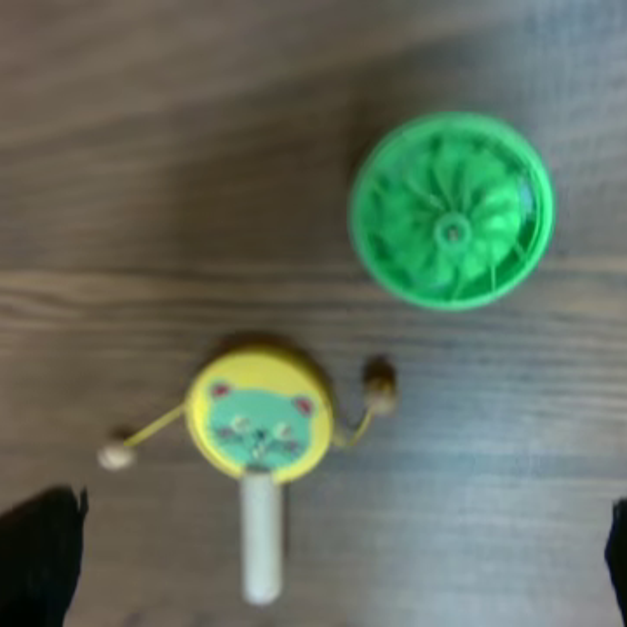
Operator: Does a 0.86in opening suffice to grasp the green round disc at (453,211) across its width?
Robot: No
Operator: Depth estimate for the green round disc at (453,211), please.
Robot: Approx. 0.141m
